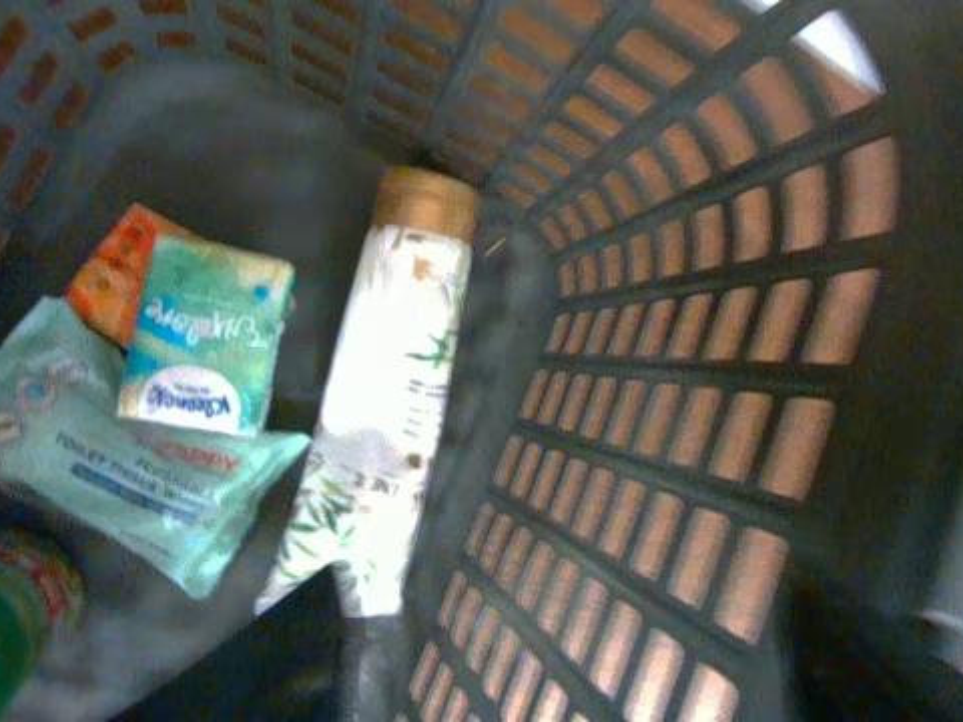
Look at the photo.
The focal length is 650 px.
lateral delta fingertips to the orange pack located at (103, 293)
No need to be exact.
191 mm left
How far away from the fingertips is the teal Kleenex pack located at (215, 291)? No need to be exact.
217 mm
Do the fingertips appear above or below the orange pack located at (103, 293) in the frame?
below
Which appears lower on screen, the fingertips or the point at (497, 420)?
the fingertips
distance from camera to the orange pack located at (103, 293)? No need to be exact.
263 mm
